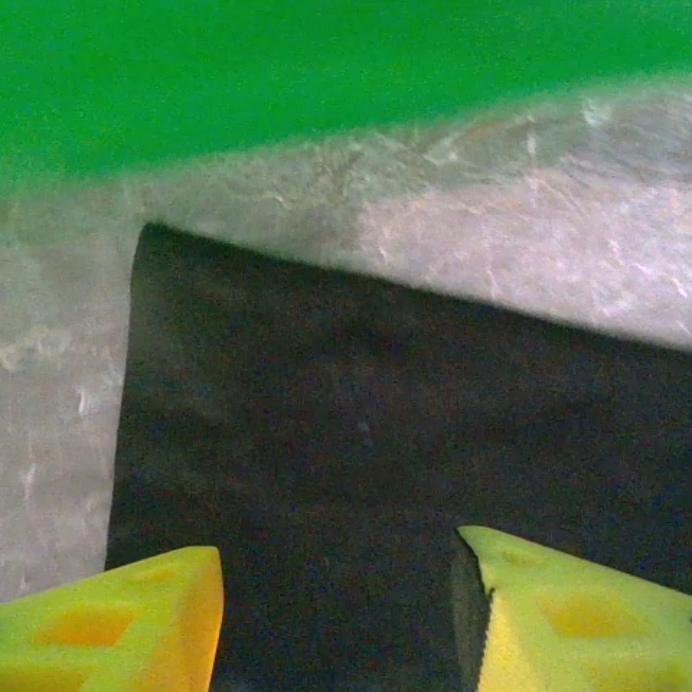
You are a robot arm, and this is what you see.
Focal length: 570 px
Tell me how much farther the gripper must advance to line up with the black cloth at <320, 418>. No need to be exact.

Along the tool axis, the black cloth at <320, 418> sits beyond the tool tip by 4 centimeters.

